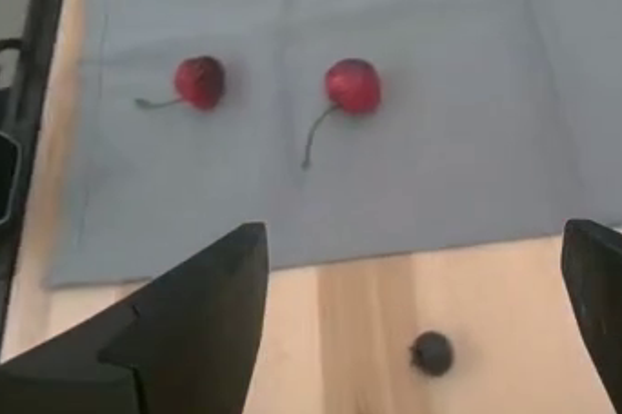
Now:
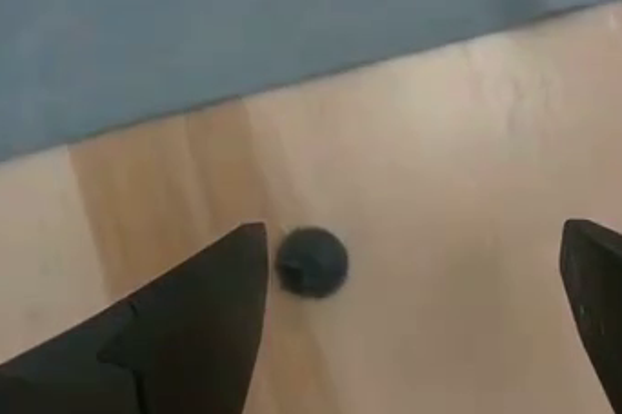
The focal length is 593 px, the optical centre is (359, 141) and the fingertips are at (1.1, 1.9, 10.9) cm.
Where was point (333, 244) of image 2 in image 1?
[446, 343]
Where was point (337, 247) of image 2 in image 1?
[448, 345]
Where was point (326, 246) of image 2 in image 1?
[440, 343]
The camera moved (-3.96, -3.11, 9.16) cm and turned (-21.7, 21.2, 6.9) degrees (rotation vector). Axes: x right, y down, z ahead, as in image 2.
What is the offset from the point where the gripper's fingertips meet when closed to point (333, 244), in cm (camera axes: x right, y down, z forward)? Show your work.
In image 1: (446, 343)
Lens distortion: small
With the camera's turn undone = (446, 343) rotated by (21.7, -21.2, -6.9) degrees = (232, 112)
Disparity in y = 112 - 244 = -132 px
Pixels from centre = 112 - 141 = -29 px
Depth = (focal length * move down - pixels from centre * move ahead) / disparity = (593 * (-3.11) - (-29) * 9.16) / (-132) = (-1844.23 - (-265.64)) / (-132) = -1578.59 / (-132) = 12.0 cm
Right of the camera = (x - centre x) * depth / focal length = (333 - 359) * 12.0 / 593 = -0.5 cm
Down from the camera = (y - centre y) * depth / focal length = (244 - 141) * 12.0 / 593 = 2.1 cm
From the fingertips = (right, down, depth) - fingertips = (-0.5, 2.1, 12.0) - (1.1, 1.9, 10.9) = (-1.6, 0.2, 1.1) cm
Between the fingers? maybe
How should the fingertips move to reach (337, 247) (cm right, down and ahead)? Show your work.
In image 1: (448, 345)
Lens distortion: small
With the camera's turn undone = (448, 345) rotated by (21.7, -21.2, -6.9) degrees = (234, 113)
Disparity in y = 113 - 247 = -134 px
Pixels from centre = 113 - 141 = -28 px
Depth = (focal length * move down - pixels from centre * move ahead) / disparity = (593 * (-3.11) - (-28) * 9.16) / (-134) = (-1844.23 - (-256.48)) / (-134) = -1587.75 / (-134) = 11.8 cm
Right of the camera = (x - centre x) * depth / focal length = (337 - 359) * 11.8 / 593 = -0.4 cm
Down from the camera = (y - centre y) * depth / focal length = (247 - 141) * 11.8 / 593 = 2.1 cm
From the fingertips = (right, down, depth) - fingertips = (-0.4, 2.1, 11.8) - (1.1, 1.9, 10.9) = (-1.5, 0.2, 0.9) cm
Between the fingers? maybe
